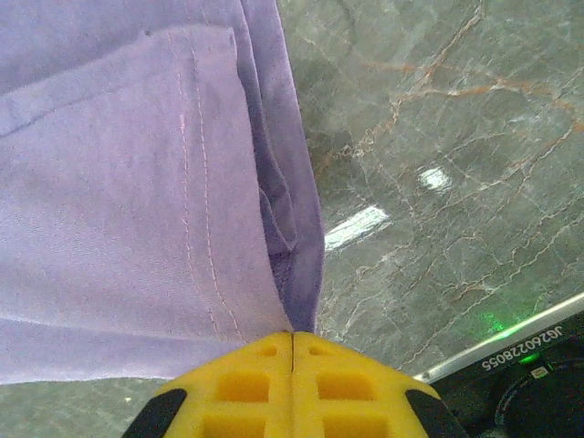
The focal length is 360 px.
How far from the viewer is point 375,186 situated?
0.533ft

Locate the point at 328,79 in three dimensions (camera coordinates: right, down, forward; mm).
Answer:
(13, -56, 147)

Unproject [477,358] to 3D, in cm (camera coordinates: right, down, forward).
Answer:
(10.0, 7.8, 19.5)

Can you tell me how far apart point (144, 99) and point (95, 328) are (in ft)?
0.35

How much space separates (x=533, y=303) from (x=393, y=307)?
0.236ft

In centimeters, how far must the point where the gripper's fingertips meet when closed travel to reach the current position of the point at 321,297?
9.0

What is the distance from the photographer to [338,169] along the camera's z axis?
16.0cm

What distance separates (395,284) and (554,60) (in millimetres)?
117

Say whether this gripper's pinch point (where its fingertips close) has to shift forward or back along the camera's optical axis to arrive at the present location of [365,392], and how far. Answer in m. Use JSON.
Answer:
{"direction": "back", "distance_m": 0.023}

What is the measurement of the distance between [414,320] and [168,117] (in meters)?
0.15

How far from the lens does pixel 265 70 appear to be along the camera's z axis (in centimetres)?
14.4

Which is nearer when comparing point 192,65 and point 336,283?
point 192,65

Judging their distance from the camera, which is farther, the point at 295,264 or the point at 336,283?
the point at 336,283

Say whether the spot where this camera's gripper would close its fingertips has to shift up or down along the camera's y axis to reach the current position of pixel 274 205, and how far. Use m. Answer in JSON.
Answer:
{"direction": "up", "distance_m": 0.040}

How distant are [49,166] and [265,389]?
5.47 inches

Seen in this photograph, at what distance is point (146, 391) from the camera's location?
204 millimetres

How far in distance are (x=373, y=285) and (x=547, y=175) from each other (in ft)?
0.31

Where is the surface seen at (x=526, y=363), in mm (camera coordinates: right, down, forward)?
(118, 75, 180)

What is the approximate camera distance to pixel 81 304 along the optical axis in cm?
16.0

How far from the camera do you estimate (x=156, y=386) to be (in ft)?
0.66

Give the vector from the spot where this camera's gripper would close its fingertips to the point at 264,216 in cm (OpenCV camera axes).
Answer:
(-1.4, -3.5, 6.2)

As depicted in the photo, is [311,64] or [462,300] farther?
[462,300]

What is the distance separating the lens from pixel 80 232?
0.15 meters

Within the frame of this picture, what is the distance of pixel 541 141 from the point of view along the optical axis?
15.5 cm

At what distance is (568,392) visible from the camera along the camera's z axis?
0.16 meters
